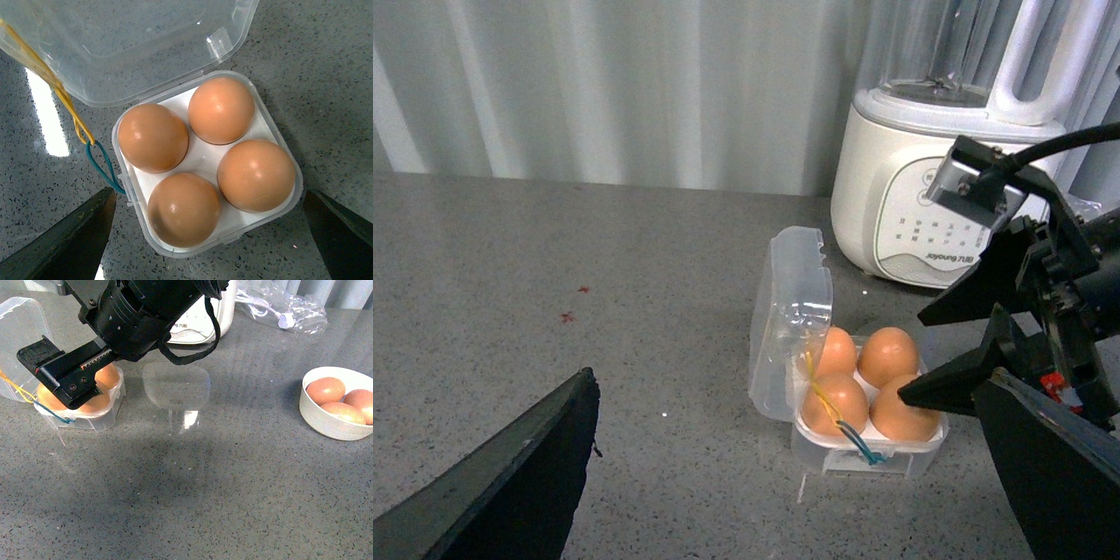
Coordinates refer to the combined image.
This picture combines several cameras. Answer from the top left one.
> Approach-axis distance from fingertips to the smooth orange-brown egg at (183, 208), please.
0.9 cm.
